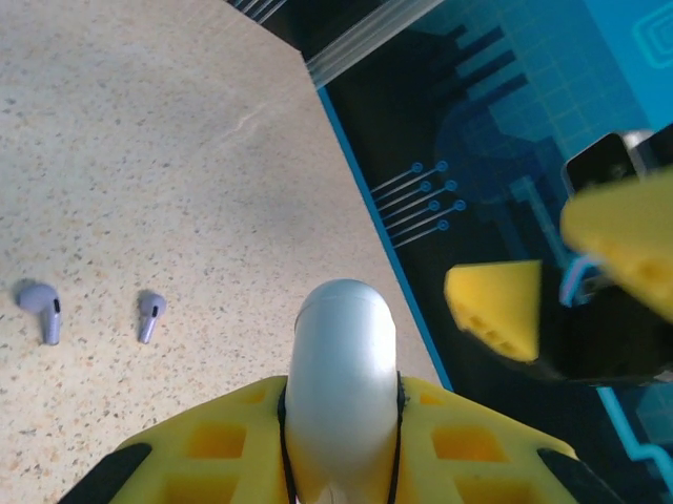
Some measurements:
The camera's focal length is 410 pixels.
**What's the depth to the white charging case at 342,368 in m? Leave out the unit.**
0.070

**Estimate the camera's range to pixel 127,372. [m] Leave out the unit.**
0.242

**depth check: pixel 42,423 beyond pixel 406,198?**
no

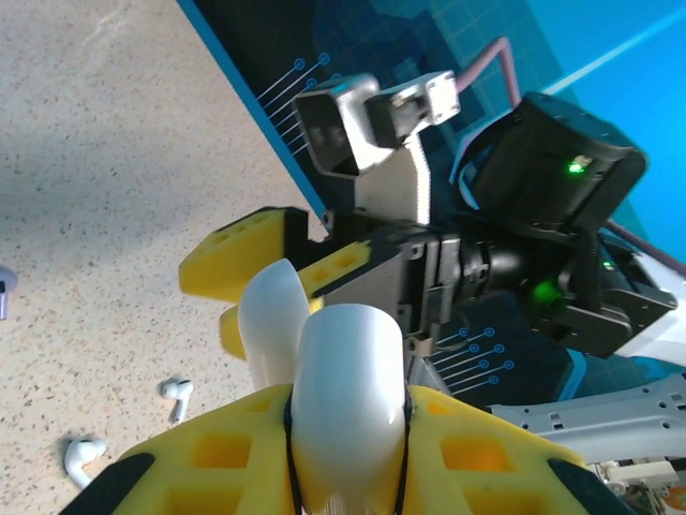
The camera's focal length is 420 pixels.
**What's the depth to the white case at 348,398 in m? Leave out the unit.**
0.068

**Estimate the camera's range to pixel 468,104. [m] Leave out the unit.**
0.620

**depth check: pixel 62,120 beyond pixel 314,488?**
yes

